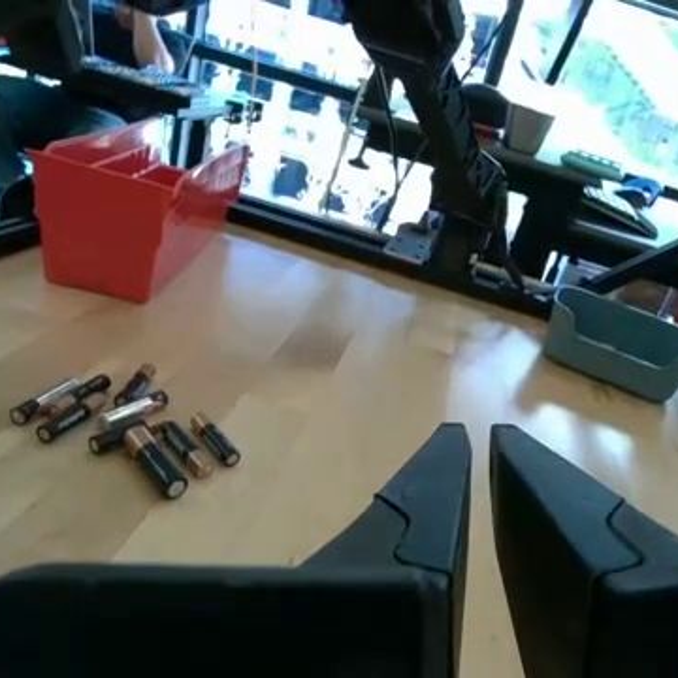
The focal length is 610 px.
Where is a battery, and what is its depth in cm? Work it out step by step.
Position in the image: (85, 407)
Edges: (38, 437), (104, 397)
Size in pixels = sqrt((104 - 38)^2 + (437 - 397)^2) = 77 px
Physical size ≈ 4.6 cm
Distance from the camera = focal length * physical size / size in pixels = 610 * 4.6 / 77 = 36.4 cm
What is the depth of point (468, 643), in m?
0.281
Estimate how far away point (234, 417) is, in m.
0.396
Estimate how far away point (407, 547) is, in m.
0.063
